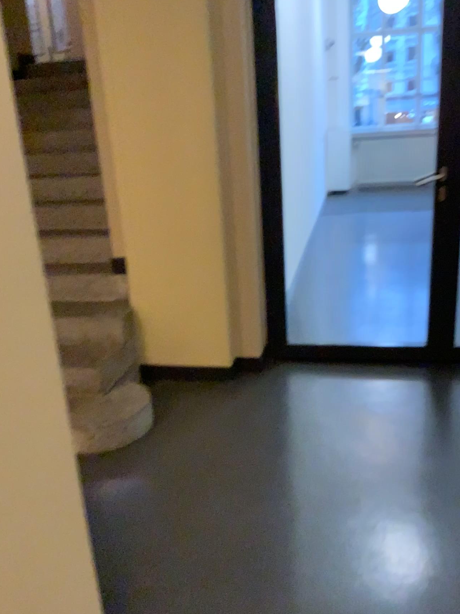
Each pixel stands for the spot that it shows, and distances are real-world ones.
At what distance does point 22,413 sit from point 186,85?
86.1 inches

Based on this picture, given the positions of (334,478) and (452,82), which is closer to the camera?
(334,478)

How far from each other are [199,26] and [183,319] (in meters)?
1.48

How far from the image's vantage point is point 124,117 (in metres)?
2.92

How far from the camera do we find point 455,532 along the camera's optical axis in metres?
2.02

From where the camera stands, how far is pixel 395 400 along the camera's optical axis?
9.73 ft

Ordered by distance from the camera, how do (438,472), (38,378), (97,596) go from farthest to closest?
(438,472) > (97,596) > (38,378)

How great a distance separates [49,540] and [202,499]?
4.04ft

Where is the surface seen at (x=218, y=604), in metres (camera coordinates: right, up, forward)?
(-0.04, -0.92, 1.79)

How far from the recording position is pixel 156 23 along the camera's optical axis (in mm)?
2724

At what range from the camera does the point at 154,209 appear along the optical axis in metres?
3.00

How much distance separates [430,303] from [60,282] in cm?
213

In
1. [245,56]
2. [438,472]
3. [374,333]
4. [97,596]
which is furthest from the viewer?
[374,333]

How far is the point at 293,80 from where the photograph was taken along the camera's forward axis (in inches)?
120

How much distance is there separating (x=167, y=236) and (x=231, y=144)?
578mm

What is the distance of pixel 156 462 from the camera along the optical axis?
8.39 ft

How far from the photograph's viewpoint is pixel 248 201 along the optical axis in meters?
3.09

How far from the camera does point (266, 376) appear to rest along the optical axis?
3340 mm

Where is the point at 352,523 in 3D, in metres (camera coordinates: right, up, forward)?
(0.45, -0.79, 2.10)

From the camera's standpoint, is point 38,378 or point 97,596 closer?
point 38,378

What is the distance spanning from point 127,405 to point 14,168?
1952mm

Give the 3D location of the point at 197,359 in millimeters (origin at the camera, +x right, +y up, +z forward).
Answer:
(-187, -301, 3285)

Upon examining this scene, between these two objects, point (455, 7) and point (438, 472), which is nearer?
point (438, 472)
